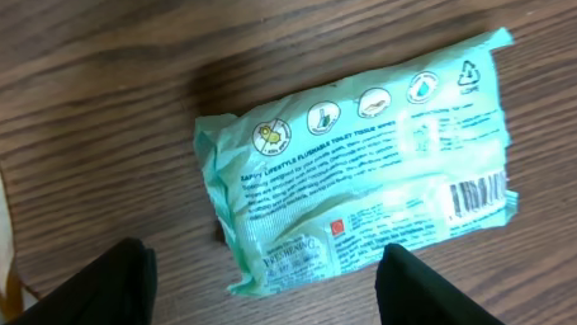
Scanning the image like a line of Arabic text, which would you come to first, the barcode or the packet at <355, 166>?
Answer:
the barcode
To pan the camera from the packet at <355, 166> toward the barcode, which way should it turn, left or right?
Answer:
right
